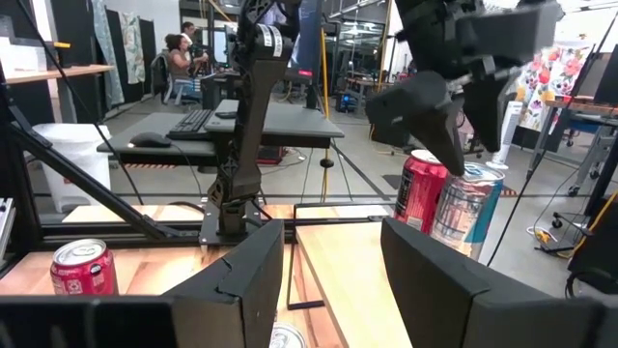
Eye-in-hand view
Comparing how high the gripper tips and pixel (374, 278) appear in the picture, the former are higher.
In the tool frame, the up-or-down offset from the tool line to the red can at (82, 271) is 179 mm down.
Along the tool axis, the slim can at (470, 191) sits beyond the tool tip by 182 mm.
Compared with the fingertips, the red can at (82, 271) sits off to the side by 276 mm left.
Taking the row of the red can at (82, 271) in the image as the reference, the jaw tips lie above it.
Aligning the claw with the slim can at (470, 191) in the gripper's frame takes 148 mm right and 66 mm down.
